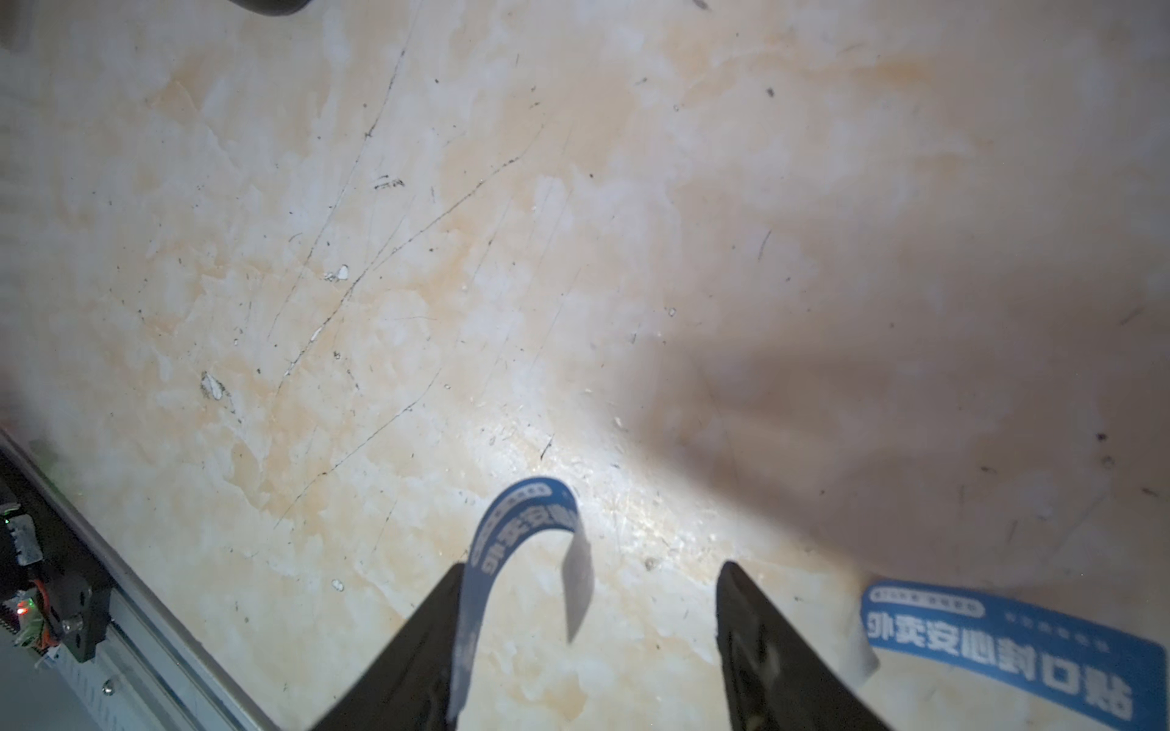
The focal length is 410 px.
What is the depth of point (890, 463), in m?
0.12
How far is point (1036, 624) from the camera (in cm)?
10.5
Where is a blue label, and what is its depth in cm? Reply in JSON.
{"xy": [908, 607], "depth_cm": 11.7}
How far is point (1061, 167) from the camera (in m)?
0.10
